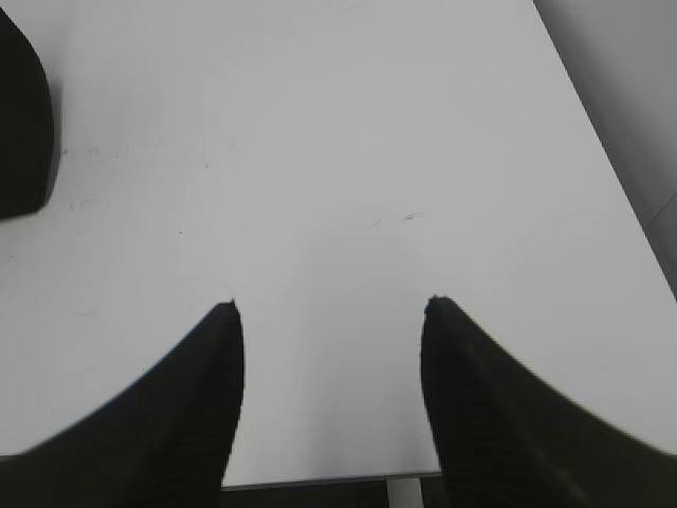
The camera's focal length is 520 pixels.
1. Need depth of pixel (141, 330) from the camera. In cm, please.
Approximately 34.1 centimetres.
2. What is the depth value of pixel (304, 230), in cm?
It's 38.3 centimetres away.
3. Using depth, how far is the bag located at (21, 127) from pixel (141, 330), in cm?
They're about 17.1 centimetres apart.
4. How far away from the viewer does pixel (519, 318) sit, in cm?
34.4 centimetres or so.
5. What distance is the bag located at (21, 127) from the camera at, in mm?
Looks like 370 millimetres.
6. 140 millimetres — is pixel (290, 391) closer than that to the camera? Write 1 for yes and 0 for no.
0
